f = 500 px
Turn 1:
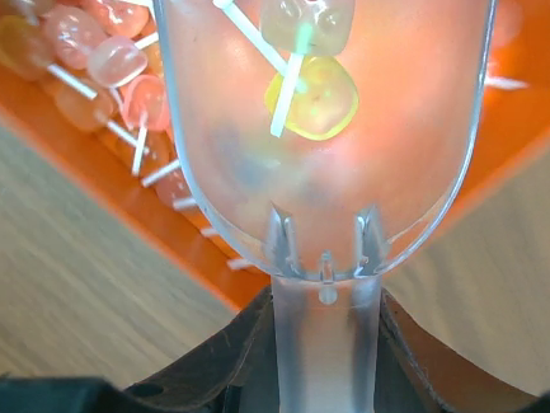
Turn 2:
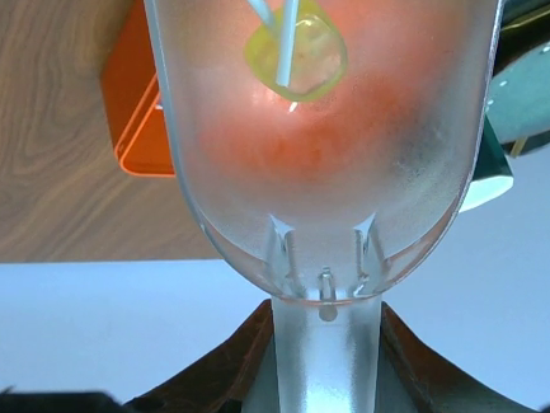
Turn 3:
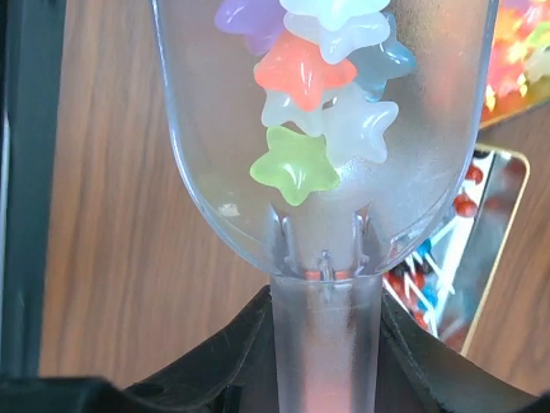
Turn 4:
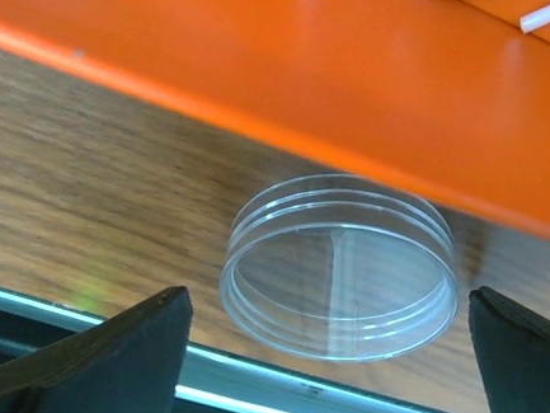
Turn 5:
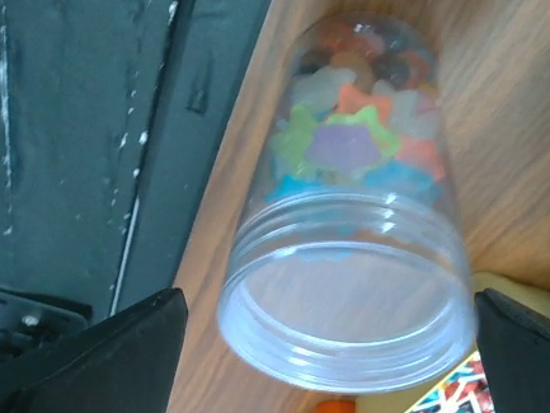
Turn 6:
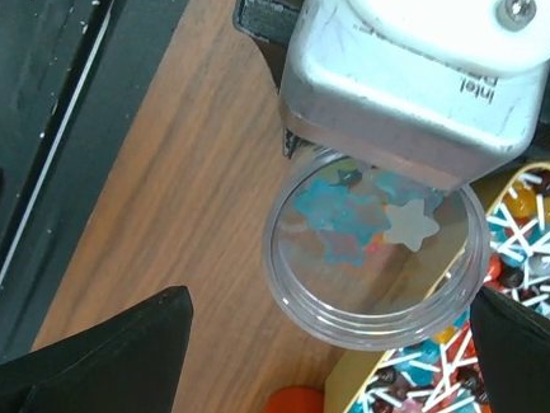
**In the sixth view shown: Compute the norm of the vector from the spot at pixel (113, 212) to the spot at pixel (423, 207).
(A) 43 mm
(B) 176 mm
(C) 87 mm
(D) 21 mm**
(B)

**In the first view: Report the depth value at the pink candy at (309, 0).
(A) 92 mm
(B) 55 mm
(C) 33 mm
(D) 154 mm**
(A)

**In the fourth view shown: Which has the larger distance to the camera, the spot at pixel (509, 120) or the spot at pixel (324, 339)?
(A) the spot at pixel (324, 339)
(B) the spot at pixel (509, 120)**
(A)

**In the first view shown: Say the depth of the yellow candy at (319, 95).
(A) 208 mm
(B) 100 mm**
(B)

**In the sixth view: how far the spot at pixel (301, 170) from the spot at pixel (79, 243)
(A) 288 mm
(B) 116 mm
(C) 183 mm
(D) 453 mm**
(C)

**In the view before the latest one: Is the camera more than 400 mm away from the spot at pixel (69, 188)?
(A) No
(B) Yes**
(A)

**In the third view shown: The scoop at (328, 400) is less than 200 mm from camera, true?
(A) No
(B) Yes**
(B)

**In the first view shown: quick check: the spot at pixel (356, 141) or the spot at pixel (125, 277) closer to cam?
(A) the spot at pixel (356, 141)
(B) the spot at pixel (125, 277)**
(A)

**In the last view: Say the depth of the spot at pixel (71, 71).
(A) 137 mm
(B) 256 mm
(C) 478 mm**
(B)

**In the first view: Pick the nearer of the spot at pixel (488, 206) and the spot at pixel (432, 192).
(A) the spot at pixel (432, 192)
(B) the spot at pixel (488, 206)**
(A)

